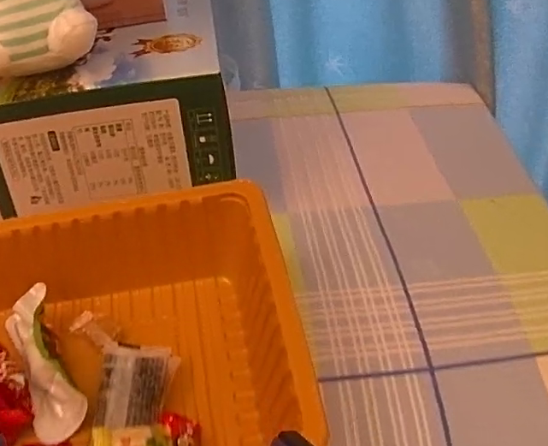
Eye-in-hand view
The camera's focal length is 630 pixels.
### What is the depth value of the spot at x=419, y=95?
70.0 cm.

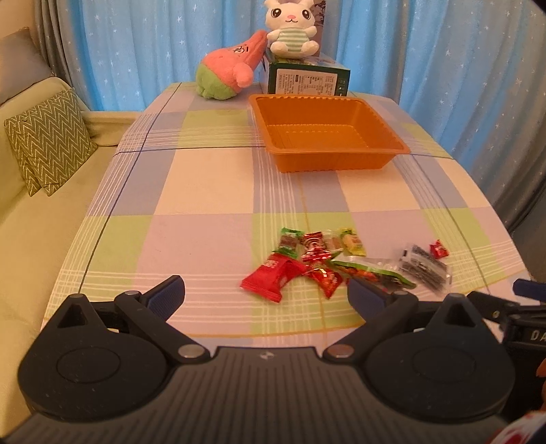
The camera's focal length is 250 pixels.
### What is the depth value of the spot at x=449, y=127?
83.5 cm.

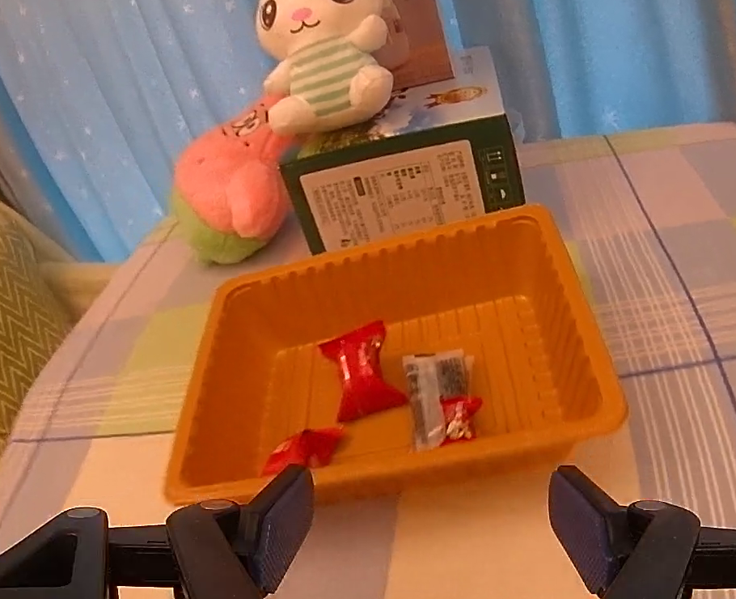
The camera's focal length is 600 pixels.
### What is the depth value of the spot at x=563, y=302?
37.6 cm.

